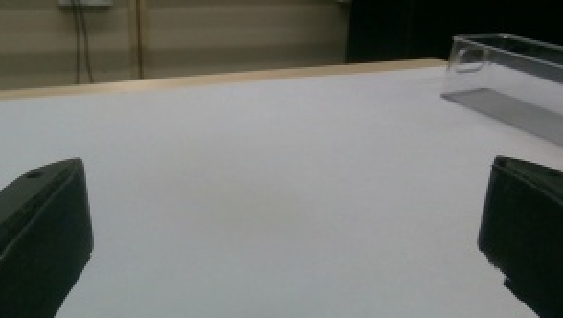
[request] What's farther from the viewpoint: the point at (146, 177) or the point at (357, 257)?
[reply] The point at (146, 177)
[request] So how far away from us is the point at (408, 240) in this picture (inches)? A rough figure will do.
[reply] 11 inches
[request] Give me the depth of the point at (429, 282). I need it in inches. A rough figure will do.
[reply] 9 inches
[request] For this image, is the point at (234, 110) less than 13 inches away from the camera?
[reply] No
[request] From the camera's point of view, which is nearer: the point at (205, 217) or the point at (232, 33)?
[reply] The point at (205, 217)
[request] How far is the point at (232, 33) located from the point at (408, 240) (inches)? A rough figure will do.
[reply] 60 inches
[request] What's the spatial distance between the point at (429, 282) and the point at (205, 217) (inches)? A rough figure will do.
[reply] 5 inches
